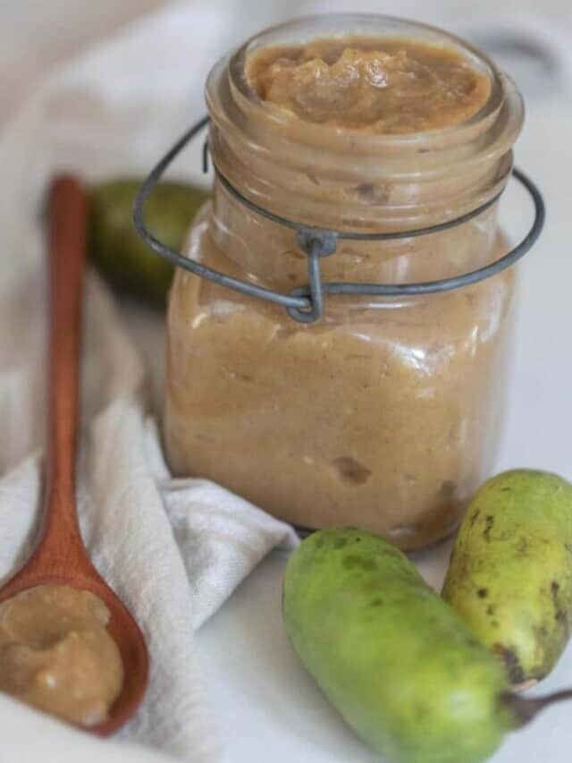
- Give me a length estimate for the jar glass rim at pixel (x=373, y=31). Answer in a sentence.
- It measures roughly 6.8 centimeters.
- how long is the thing, the glass mason jar at pixel (x=365, y=358)
Tell me briefly.
- 12.2 centimeters.
- Determine whether the glass mason jar at pixel (x=365, y=358) is narrower than 17 centimeters. Answer yes or no.
- yes
- To pick up the wooden spoon handle at pixel (x=64, y=363), how wide is it across? Tell me briefly.
- About 0.8 centimeters, judging by the image.
- how long the jar neck at pixel (x=359, y=156) in real life
Tell me briefly.
- Looks like 7.0 centimeters.
- What would a ruler say the metal wire clamp at pixel (x=326, y=245) is, lengthwise? Tell me briefly.
- 9.0 centimeters.
